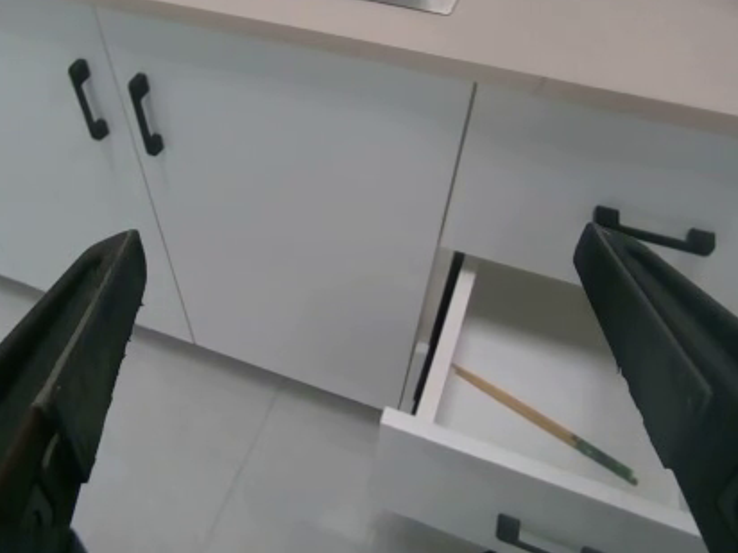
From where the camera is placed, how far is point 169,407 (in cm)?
103.4

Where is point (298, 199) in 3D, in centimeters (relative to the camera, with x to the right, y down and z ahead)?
(-8.2, -8.7, 65.4)

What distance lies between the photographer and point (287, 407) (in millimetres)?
1055

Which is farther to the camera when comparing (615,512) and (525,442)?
(525,442)

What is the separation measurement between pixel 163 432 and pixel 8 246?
427mm

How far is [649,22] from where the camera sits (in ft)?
1.80

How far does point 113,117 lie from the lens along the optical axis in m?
0.65

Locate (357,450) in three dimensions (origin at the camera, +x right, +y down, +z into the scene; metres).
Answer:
(-0.024, 0.303, 1.021)

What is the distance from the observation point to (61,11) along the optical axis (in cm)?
56.2

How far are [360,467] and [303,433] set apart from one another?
11.6 centimetres

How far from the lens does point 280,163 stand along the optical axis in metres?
0.62

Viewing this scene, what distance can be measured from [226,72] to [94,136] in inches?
8.68

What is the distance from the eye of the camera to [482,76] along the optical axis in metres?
0.47

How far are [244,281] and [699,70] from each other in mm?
572

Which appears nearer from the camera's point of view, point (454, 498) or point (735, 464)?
point (735, 464)

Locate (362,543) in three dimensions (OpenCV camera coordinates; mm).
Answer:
(-13, 426, 934)

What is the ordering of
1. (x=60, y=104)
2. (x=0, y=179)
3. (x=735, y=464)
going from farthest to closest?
1. (x=0, y=179)
2. (x=60, y=104)
3. (x=735, y=464)

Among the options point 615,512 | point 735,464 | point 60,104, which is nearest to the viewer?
point 735,464

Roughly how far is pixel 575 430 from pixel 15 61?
0.79 m

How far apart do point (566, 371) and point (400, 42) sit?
487mm

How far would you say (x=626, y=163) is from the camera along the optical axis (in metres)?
0.50

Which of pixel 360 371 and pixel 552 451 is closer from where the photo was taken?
pixel 552 451

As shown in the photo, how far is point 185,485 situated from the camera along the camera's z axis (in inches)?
37.71
